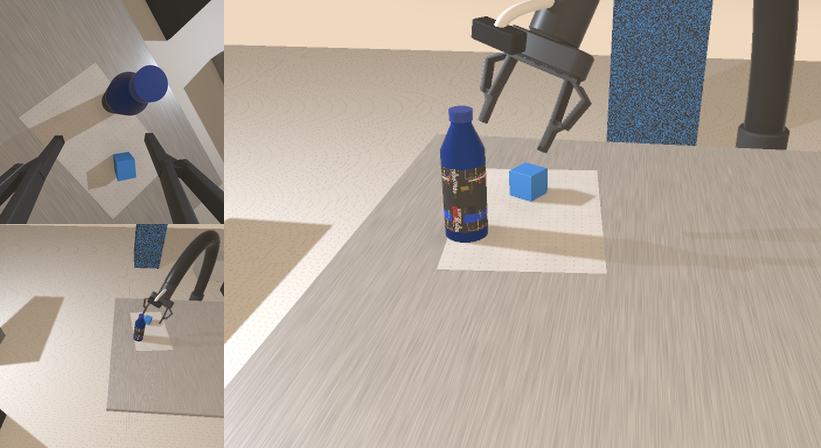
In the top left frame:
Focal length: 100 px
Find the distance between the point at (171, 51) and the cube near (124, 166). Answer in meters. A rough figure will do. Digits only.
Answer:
1.40
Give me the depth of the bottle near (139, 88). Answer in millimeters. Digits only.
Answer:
83
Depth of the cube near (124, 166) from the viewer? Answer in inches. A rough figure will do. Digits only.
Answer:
9
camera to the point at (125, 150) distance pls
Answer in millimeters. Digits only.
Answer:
262
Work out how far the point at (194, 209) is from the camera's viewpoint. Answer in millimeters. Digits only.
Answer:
1260
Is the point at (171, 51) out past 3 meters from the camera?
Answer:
No.
